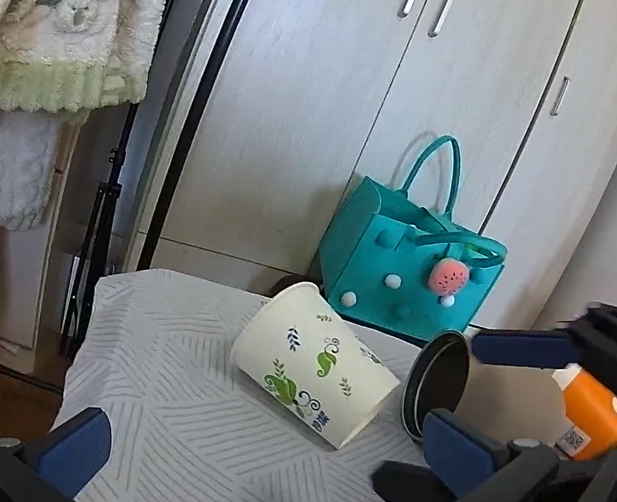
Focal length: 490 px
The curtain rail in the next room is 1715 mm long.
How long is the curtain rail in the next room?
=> 1715 mm
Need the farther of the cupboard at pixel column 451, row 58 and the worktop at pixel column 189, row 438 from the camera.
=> the cupboard
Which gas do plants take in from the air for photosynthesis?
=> Carbon dioxide
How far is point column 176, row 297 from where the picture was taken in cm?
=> about 32.8 centimetres
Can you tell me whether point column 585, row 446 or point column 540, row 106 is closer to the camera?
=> point column 585, row 446
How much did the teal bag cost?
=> I can't tell from the photo.
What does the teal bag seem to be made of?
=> It looks like felt.
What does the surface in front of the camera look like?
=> It is covered with a pale cloth that has a pattern of grey lines.
